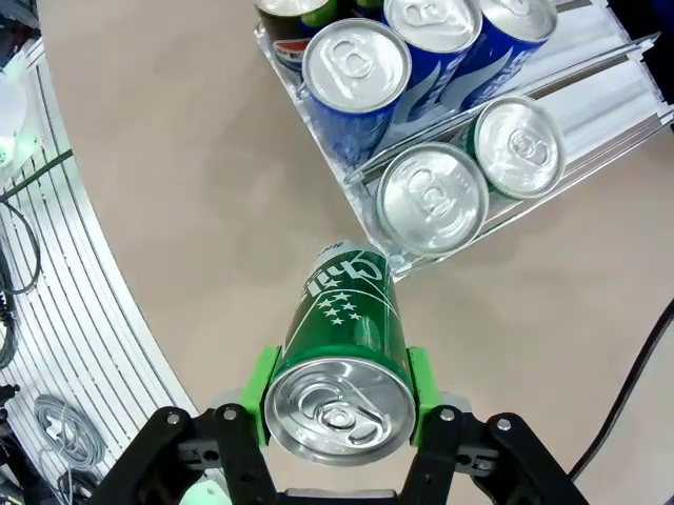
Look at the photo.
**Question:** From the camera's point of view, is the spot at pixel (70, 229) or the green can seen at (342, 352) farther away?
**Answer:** spot at pixel (70, 229)

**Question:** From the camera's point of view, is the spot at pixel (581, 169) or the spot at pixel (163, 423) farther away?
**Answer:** spot at pixel (581, 169)

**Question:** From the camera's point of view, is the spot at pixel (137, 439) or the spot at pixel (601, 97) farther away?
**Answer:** spot at pixel (601, 97)

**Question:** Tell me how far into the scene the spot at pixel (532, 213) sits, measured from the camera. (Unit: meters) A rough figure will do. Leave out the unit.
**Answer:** 0.30

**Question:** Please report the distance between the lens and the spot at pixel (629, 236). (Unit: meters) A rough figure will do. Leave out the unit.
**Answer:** 0.30

